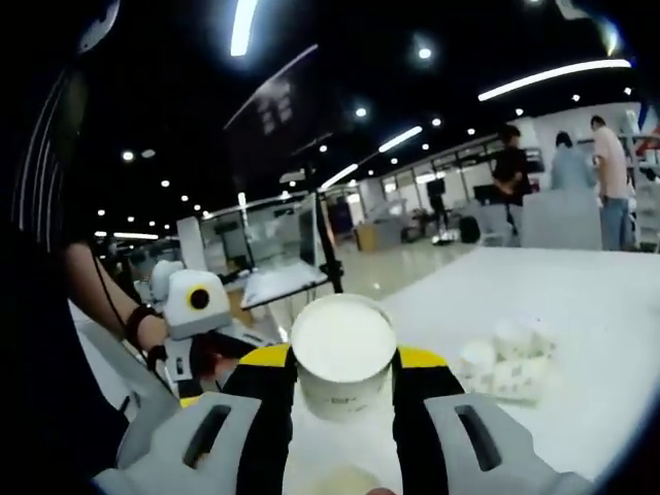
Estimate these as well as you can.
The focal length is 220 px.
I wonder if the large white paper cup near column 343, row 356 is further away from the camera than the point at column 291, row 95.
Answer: No.
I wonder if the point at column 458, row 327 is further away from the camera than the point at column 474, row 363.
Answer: Yes.
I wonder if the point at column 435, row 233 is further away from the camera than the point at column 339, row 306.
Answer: Yes.
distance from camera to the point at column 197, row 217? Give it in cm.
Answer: 518.5 cm.
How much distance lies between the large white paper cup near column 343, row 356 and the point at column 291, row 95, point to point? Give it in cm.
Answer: 71.3 cm.
